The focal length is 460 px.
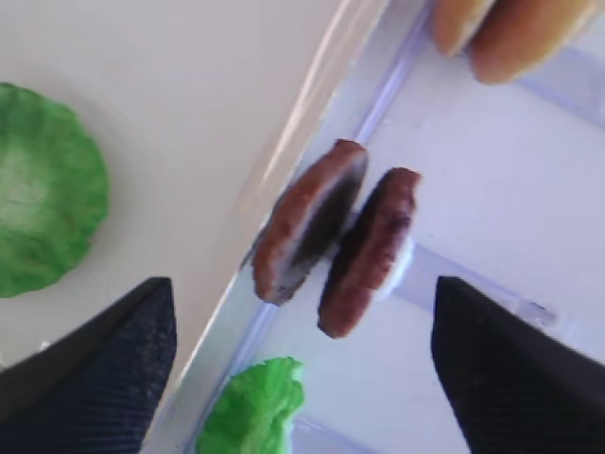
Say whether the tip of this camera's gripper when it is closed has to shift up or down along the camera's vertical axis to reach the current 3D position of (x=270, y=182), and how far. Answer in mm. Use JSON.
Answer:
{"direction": "up", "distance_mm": 44}

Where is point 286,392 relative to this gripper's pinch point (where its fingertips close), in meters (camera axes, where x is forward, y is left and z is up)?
(0.117, 0.009, -0.068)

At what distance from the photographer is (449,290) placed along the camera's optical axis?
0.355 ft

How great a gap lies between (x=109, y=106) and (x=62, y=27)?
0.178ft

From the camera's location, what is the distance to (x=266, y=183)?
283 millimetres

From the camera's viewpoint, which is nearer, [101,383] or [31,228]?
[101,383]

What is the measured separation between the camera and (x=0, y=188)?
269 mm

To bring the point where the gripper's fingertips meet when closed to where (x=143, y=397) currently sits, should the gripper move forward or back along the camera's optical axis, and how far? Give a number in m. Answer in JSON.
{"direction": "back", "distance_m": 0.021}

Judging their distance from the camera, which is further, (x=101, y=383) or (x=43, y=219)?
(x=43, y=219)

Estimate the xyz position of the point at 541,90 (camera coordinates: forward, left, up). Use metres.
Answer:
(0.279, -0.141, 0.073)

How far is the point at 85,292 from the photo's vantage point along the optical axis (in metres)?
0.285

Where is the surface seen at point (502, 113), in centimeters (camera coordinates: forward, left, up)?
(28.0, -11.9, 5.9)

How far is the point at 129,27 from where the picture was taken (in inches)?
11.06

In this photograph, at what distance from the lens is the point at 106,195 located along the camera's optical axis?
0.269 m

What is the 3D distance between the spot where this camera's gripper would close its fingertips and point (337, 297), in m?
0.080

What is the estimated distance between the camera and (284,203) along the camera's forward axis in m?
0.193

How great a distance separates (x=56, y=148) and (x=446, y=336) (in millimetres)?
243

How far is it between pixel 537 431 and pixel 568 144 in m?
0.252

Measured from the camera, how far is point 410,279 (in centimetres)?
28.3

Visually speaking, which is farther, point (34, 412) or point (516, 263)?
point (516, 263)

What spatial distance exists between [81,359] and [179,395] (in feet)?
0.755

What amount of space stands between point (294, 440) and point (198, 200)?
15.9 cm

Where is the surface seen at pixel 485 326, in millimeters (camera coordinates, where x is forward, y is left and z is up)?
(92, -36, -23)

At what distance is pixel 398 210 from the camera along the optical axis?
193mm

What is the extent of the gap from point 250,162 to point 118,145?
0.266ft
